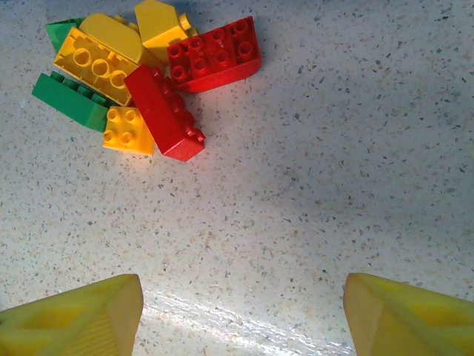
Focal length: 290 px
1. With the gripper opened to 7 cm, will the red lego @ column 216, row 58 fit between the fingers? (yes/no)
Yes.
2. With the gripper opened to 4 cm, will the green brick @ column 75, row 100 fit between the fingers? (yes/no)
Yes.
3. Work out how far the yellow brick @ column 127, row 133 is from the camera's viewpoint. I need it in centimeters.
20.4 cm.
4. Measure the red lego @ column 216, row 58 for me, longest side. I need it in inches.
About 2.4 in, I think.
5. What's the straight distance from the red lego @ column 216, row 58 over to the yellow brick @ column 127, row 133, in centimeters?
Roughly 8.0 cm.
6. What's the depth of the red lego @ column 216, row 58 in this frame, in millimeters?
Approximately 188 mm.
